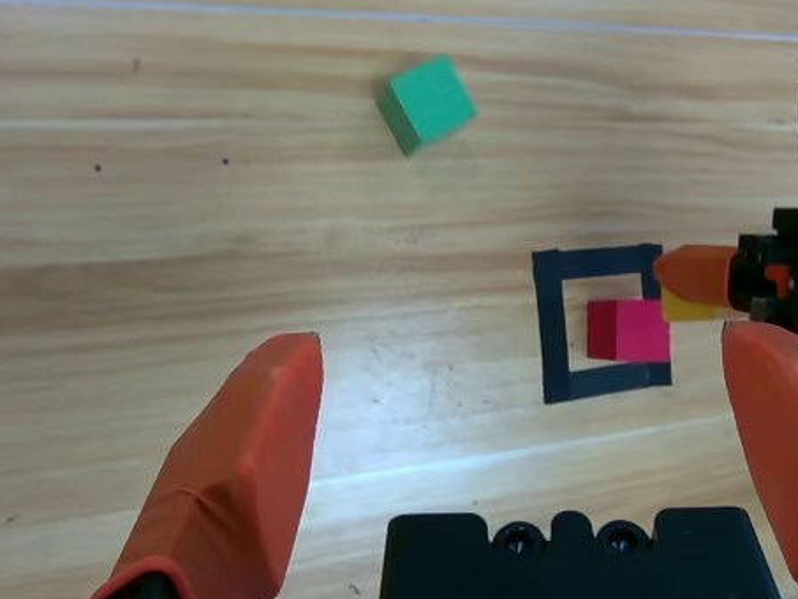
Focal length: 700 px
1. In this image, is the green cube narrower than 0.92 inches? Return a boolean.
False
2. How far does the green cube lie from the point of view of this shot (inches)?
15.8 inches.
